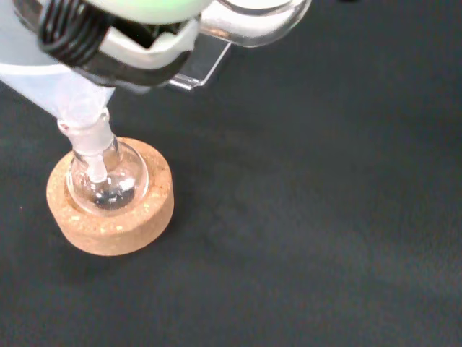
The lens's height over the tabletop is 0.264 metres.
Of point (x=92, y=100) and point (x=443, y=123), point (x=92, y=100) is higher.
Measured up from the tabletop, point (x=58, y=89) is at 0.129 metres.
